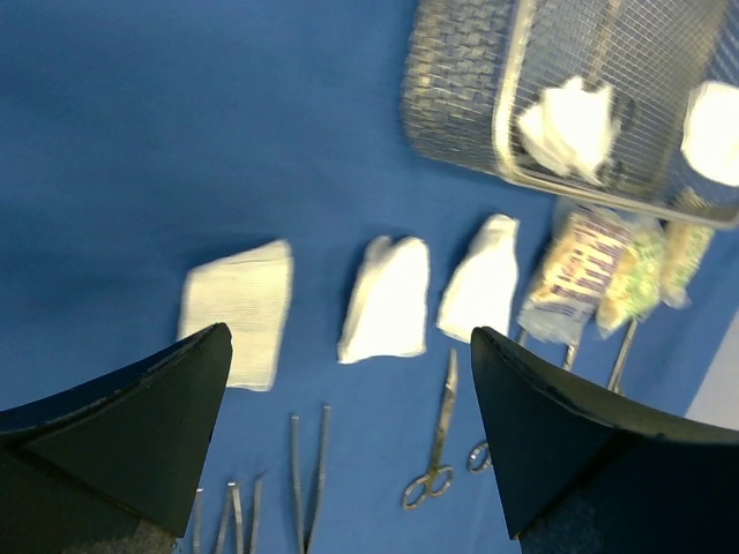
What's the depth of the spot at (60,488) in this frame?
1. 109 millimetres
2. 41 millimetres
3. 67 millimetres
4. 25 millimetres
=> 3.
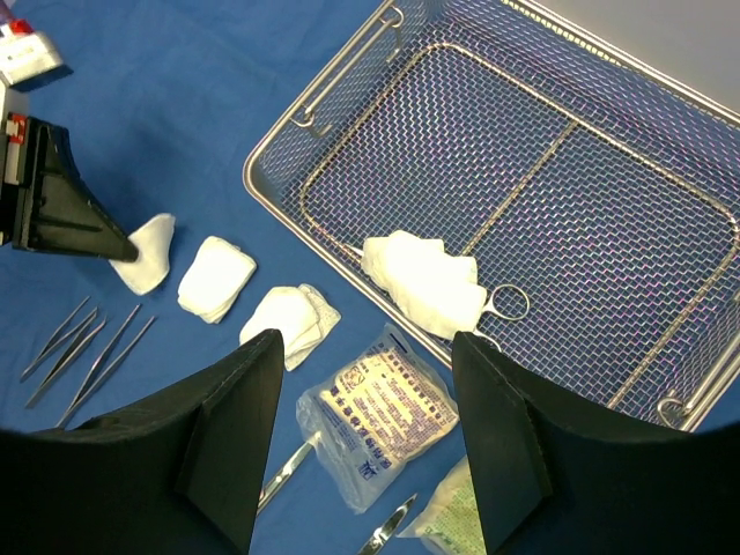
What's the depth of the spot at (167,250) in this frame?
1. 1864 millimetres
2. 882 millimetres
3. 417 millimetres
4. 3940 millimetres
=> 3.
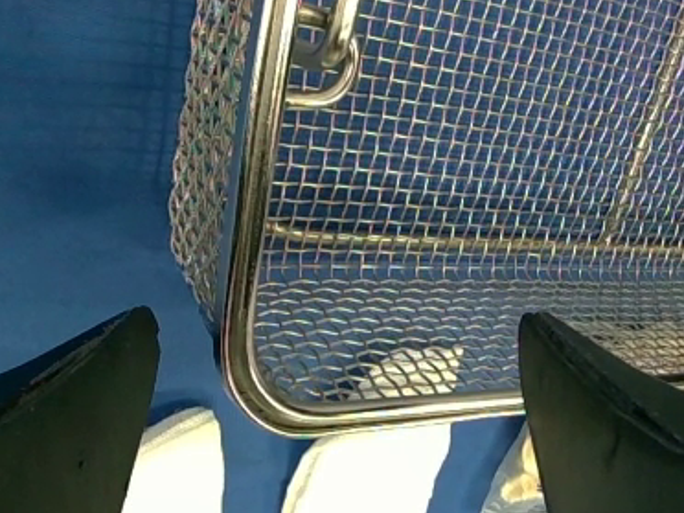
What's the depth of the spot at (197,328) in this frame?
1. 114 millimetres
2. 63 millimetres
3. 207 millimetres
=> 3.
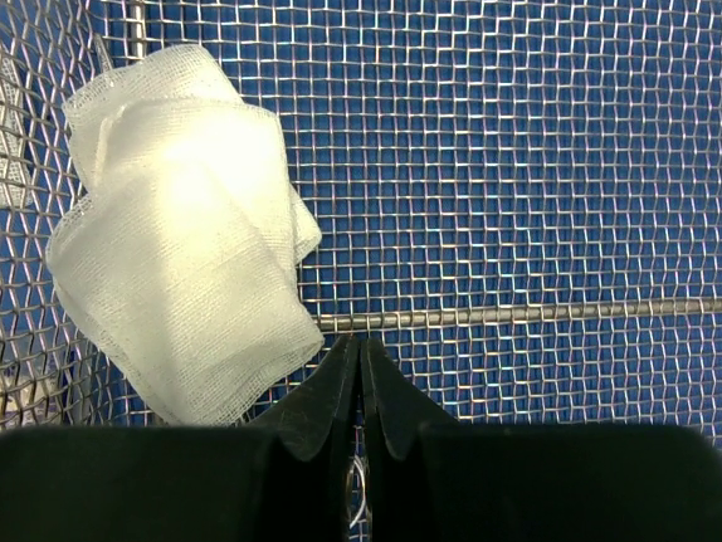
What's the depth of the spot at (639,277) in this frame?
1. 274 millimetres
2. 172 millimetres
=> 2.
